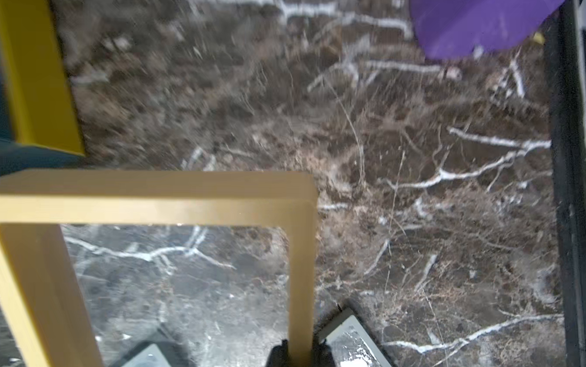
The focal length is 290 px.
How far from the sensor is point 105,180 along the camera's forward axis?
0.079 metres

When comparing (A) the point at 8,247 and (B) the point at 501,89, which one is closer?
(A) the point at 8,247

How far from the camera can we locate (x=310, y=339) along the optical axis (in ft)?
0.269

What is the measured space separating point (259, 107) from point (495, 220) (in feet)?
0.912

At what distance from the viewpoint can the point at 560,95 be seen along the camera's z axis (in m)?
0.335

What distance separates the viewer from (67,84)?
0.292 metres

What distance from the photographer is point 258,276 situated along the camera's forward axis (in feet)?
0.991

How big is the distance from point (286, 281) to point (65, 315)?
0.228 m

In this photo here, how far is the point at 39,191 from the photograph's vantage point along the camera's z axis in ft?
0.237

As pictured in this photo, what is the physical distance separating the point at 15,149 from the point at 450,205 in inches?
15.29

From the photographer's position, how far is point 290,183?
0.080 meters

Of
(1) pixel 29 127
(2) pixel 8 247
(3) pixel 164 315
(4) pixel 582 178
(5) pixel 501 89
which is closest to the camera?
(2) pixel 8 247

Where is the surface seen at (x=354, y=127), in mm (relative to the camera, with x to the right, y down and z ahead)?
(65, -55, 311)

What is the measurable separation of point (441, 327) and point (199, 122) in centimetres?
32.4

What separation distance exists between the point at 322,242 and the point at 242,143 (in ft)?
0.417

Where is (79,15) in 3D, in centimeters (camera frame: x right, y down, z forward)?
(-21.7, -16.0, 30.3)

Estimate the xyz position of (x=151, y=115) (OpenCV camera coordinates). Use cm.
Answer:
(-14.5, -6.4, 30.3)

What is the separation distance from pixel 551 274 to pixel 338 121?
28.0 centimetres

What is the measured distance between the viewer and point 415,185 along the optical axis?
31.2 cm

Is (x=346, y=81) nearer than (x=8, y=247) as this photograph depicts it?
No

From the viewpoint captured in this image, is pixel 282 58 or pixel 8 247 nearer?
pixel 8 247

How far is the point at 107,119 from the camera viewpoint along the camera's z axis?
30.1 centimetres

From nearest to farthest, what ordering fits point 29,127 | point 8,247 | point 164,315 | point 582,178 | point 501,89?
point 8,247 → point 29,127 → point 164,315 → point 501,89 → point 582,178
